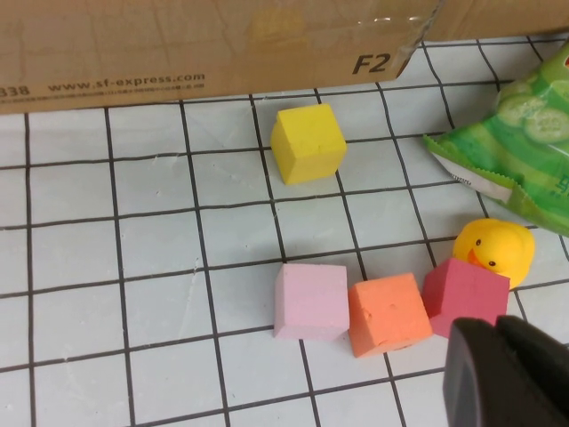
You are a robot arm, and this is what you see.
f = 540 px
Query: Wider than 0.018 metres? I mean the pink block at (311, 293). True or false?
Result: True
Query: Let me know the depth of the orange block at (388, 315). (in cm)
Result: 30.2 centimetres
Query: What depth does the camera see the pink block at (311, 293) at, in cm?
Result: 29.8 centimetres
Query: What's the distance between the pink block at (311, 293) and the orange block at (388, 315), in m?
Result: 0.045 metres
